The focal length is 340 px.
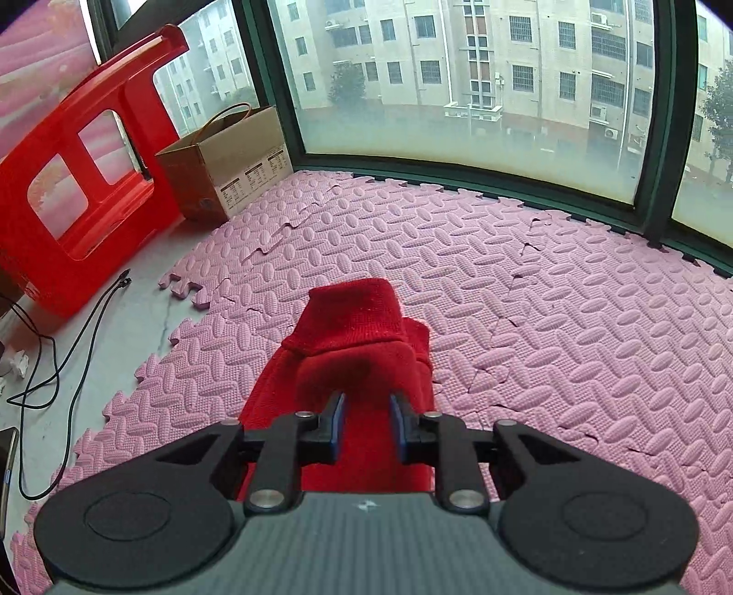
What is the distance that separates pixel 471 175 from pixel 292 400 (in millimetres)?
410

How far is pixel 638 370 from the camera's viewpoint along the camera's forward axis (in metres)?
0.205

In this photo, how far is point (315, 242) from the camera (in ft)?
1.264

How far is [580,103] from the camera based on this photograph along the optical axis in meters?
0.295

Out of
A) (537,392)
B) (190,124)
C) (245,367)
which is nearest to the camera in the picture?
(537,392)

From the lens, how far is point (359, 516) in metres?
0.051

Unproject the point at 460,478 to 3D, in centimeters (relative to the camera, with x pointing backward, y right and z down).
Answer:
(-6.1, 1.9, 3.3)

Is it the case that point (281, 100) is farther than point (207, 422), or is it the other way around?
point (281, 100)

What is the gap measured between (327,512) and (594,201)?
47.8cm

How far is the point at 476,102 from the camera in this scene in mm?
378

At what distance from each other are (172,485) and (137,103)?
0.617 meters

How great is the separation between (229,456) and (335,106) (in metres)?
0.572

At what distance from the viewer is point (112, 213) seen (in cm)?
65.6

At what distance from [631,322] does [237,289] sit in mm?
395

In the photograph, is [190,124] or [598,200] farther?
[190,124]

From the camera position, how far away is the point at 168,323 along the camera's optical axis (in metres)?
0.347

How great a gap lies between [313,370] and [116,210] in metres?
0.836

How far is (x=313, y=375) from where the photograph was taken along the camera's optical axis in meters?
0.181

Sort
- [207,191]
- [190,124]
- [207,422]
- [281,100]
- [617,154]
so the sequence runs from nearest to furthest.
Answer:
[207,422] → [617,154] → [207,191] → [281,100] → [190,124]

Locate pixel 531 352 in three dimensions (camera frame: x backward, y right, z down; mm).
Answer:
(-240, 127, 27)

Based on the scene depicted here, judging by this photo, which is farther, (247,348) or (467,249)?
(467,249)

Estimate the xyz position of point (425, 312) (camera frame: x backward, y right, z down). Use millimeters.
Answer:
(-284, 50, -4)

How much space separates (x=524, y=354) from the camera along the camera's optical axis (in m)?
0.240
